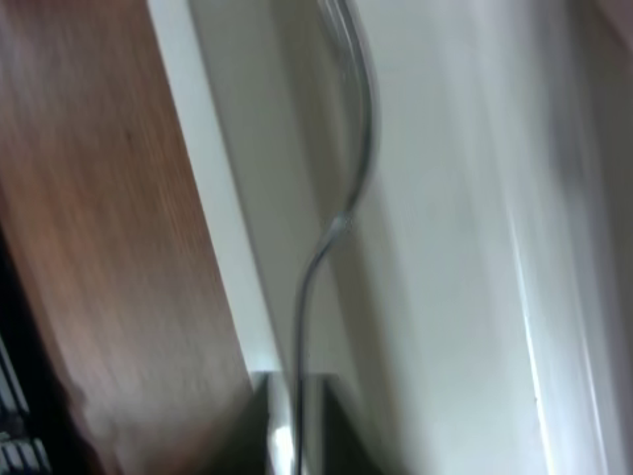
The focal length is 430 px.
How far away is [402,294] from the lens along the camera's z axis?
0.180 metres

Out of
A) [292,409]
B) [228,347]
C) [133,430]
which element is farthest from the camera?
[133,430]

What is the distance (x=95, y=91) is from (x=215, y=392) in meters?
0.178

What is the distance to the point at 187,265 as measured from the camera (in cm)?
22.6

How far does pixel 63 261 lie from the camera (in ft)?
0.853

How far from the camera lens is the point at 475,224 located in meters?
0.166

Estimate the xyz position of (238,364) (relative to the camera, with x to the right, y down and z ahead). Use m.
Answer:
(-0.043, 0.069, 0.230)

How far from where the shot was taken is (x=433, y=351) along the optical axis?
183 mm

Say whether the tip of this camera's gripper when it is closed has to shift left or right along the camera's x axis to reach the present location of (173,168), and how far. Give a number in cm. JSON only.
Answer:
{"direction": "left", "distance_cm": 6.8}

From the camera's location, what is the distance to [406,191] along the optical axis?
0.170m

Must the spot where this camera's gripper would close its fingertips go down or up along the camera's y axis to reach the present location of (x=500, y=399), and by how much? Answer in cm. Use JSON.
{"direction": "down", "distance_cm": 3.2}

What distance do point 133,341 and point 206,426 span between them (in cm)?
6.7

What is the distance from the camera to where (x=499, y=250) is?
165 mm

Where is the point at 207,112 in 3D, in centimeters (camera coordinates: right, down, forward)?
(-3.4, -3.9, 13.0)

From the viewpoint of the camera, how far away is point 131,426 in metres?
0.272

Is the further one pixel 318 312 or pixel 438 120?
pixel 318 312

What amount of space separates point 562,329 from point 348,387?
8.9 cm

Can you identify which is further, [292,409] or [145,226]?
[145,226]

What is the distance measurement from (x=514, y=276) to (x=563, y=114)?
0.060m

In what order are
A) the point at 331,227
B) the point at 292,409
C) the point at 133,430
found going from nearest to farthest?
the point at 292,409, the point at 331,227, the point at 133,430

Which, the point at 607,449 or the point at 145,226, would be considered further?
the point at 145,226

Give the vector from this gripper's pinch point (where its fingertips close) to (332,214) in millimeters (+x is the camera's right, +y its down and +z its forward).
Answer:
(12, -44, 81)

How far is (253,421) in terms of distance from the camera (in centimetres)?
6.9

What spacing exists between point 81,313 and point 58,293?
0.021m

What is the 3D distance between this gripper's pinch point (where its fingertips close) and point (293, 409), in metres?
0.064

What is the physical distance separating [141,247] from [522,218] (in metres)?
0.189

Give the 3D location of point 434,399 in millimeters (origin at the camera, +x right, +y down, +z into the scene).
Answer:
(51, 70, 188)
